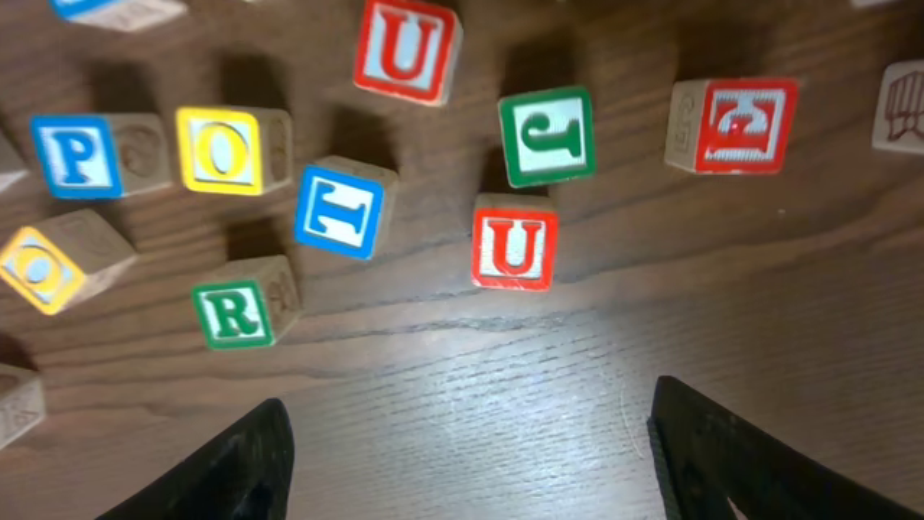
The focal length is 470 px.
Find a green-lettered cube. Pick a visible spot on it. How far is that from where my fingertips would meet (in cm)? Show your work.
Where the fingertips would meet: at (456, 430), depth ~ 9.5 cm
Green-lettered cube: at (546, 120), depth ~ 15.8 cm
Ahead = object depth - fingertip depth = 15.8 - 9.5 = 6.3 cm
Right of the fingertips ~ 3.0 cm
Down from the fingertips ~ -8.1 cm
Total distance = sqrt(ahead**2 + right**2 + down**2) = sqrt(6.3**2 + 3.0**2 + (-8.1)**2) = 10.7 cm
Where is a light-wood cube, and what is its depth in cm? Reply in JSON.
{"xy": [246, 296], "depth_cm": 18.6}
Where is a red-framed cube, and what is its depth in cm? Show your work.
Location: (412, 29)
Opposite edges: (360, 39), (456, 60)
Apparent span = sqrt((456 - 360)**2 + (60 - 39)**2) = 98 px
Real span ~ 3.2 cm
Distance = focal length * real span / apparent span = 470 * 3.2 / 98 = 15.3 cm
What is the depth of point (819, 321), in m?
0.20
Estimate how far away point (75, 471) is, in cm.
26.3
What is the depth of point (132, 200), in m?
0.21
